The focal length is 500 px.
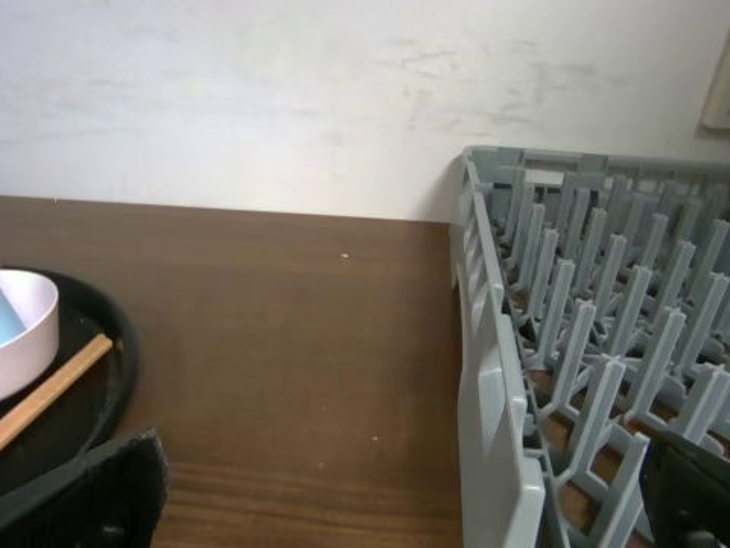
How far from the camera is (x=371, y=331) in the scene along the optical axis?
0.420m

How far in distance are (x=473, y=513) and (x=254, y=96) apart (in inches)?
19.31

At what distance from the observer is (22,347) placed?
1.080 ft

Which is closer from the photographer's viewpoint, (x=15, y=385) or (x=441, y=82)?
(x=15, y=385)

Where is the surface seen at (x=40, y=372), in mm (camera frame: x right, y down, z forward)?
(-219, 66, 347)

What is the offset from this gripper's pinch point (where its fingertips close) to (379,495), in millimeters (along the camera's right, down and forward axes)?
(3, 92, 188)

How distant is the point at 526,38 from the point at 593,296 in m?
0.285

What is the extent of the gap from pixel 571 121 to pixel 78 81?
56.3 cm

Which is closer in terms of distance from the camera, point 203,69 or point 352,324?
point 352,324

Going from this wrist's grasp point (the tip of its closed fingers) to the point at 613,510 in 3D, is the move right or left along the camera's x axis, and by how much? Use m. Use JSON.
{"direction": "right", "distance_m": 0.113}

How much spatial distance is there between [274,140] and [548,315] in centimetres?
38.2

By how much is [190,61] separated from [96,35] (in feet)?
0.335

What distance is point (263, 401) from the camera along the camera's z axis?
0.347 metres

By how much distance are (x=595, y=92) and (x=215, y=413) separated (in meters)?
0.503

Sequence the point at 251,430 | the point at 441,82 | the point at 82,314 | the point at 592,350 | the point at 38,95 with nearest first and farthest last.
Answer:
the point at 251,430 < the point at 592,350 < the point at 82,314 < the point at 441,82 < the point at 38,95

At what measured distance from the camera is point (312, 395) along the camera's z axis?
0.353m

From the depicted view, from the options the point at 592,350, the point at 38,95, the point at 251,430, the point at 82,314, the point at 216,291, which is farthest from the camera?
the point at 38,95

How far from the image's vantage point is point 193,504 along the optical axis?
0.278m

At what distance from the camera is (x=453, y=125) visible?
56.4 centimetres

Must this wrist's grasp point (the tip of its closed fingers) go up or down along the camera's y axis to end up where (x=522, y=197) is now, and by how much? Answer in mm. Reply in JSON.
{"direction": "up", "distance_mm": 119}

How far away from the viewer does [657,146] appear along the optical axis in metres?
0.555

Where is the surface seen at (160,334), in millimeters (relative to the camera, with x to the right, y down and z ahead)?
(-165, 49, 412)

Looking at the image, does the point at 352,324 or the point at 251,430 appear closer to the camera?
the point at 251,430

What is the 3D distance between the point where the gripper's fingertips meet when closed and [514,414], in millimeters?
117

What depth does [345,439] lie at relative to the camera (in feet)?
1.045

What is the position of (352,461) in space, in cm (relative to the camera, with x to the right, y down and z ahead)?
(-0.7, 11.5, 30.3)

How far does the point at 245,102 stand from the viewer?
571mm
